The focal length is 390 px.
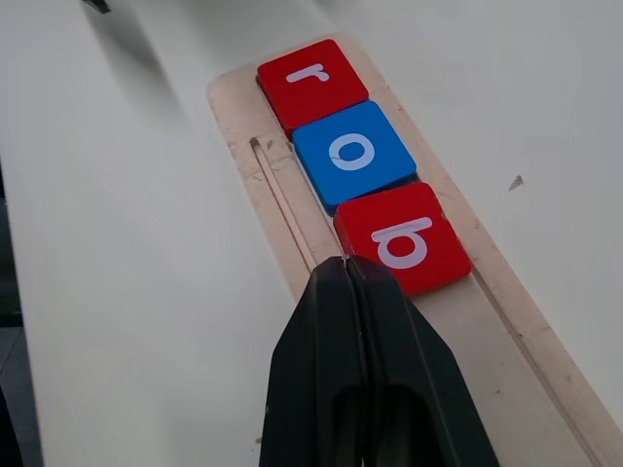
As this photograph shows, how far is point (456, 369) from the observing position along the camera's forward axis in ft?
0.21

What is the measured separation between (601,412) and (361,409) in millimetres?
75

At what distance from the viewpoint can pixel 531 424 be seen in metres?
0.09

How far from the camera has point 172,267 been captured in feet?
0.39

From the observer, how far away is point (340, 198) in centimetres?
11.1

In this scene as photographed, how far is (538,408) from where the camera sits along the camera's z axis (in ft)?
0.31

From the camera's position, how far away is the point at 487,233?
11.3 centimetres

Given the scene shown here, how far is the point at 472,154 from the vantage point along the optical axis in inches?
4.97

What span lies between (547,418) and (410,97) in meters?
0.10

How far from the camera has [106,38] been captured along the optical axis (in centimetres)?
15.1

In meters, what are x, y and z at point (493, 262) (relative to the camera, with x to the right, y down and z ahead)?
(0.053, 0.008, 0.109)

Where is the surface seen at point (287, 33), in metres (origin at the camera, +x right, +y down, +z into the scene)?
(-0.007, -0.077, 0.146)

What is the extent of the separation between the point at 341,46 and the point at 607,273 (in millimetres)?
111

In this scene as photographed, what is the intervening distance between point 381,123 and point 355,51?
0.03 m

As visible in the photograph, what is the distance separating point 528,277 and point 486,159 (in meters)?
0.04

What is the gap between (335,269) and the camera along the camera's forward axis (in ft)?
0.28

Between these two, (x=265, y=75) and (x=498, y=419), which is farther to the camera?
(x=265, y=75)

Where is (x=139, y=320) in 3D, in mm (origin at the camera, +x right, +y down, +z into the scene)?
(-50, 26, 114)

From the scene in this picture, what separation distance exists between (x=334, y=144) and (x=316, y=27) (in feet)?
0.20
